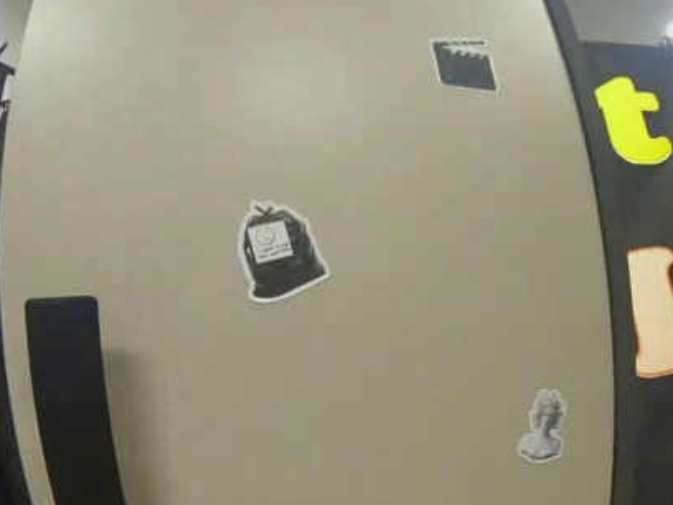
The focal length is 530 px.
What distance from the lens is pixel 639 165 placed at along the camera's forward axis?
38.21 inches

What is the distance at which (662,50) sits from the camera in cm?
98.8

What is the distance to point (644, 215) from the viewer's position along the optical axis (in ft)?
3.129

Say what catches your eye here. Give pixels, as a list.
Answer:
- closed cabinet door (305, 350)

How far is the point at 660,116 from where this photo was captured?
97.1 centimetres
